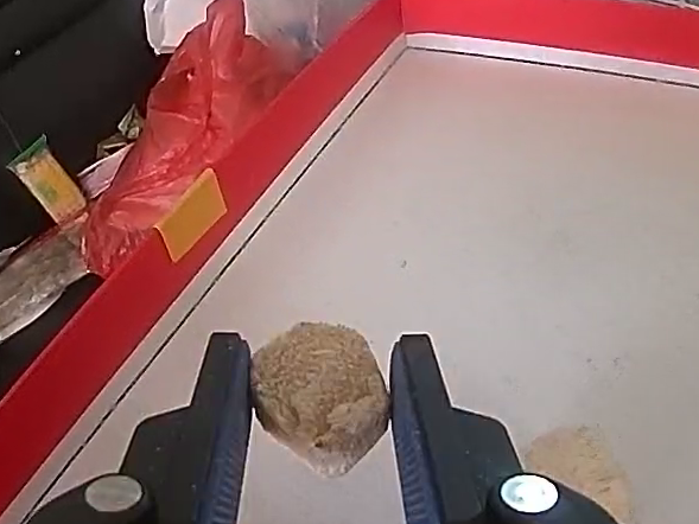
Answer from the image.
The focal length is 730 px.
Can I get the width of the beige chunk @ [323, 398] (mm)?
24mm

